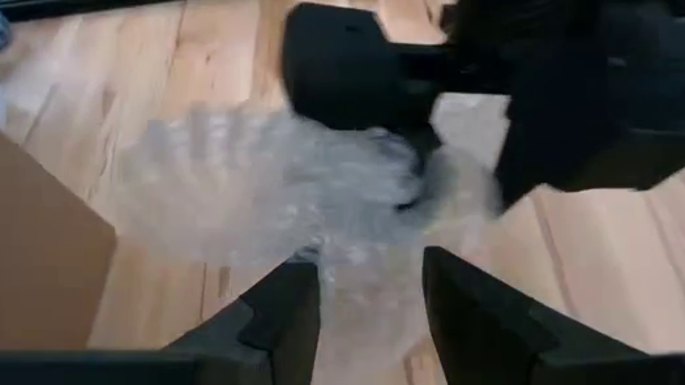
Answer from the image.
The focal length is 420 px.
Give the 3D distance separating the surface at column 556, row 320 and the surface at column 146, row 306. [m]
That's roughly 0.281m.
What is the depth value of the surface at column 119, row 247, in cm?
Depth: 31.6cm.
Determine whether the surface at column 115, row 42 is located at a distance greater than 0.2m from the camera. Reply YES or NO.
YES
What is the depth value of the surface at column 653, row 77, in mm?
Somewhere near 103mm.
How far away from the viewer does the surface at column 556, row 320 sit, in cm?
Looks like 6.8cm.
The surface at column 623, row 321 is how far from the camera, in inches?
About 9.9in from the camera.
